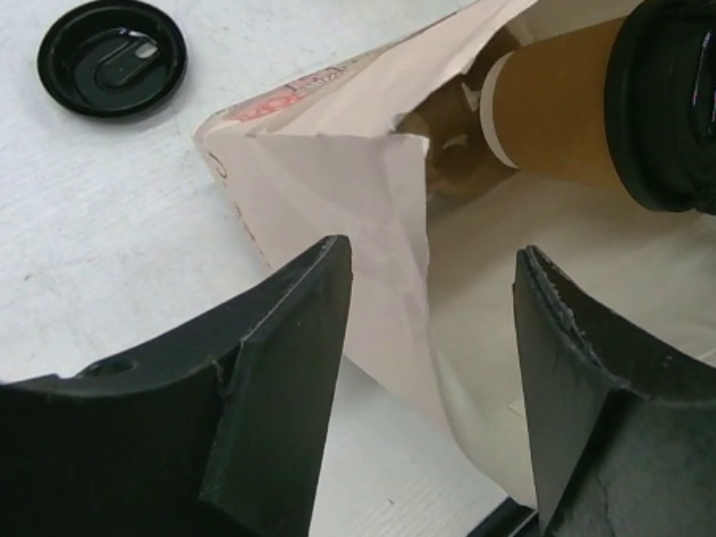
By how much should the gripper move forward to bring its tips level with the black lid at column 114, row 53?
252 millimeters
Is the black lid at column 114, row 53 to your left, gripper-wise?
Yes
